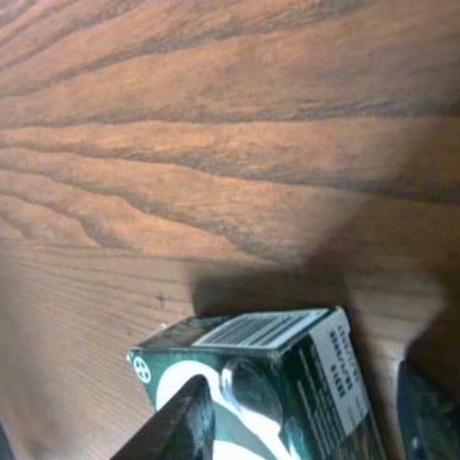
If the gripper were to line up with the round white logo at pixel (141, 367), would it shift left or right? left
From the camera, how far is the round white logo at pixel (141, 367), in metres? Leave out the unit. 0.12
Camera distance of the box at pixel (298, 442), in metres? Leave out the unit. 0.09
